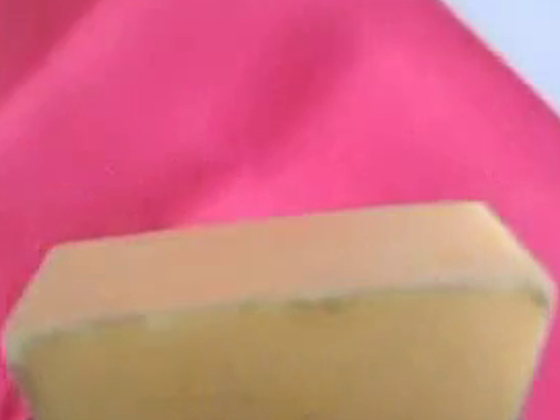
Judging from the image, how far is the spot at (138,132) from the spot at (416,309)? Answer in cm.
15.8
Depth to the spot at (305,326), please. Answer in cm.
8.0
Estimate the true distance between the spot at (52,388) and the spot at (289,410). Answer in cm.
1.9
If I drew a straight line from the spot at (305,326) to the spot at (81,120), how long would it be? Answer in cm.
15.9
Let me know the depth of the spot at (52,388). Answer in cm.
8.2
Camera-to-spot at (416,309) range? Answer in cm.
7.9
